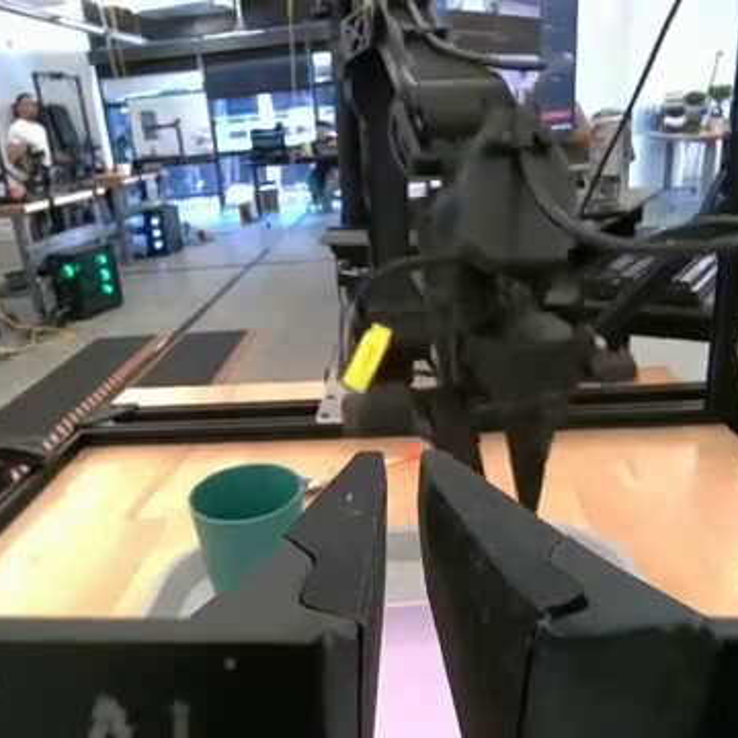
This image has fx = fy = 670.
1. I need the approach-axis distance from the fingertips to the cup.
A: 33.1 cm B: 72.2 cm C: 15.2 cm D: 157.2 cm
A
2. In the image from the wrist camera, what shift lines the gripper up on the cup?
A: 8.4 cm right / 19.8 cm up B: 8.4 cm left / 19.8 cm down C: 8.4 cm right / 19.8 cm down D: 8.4 cm left / 19.8 cm up
B
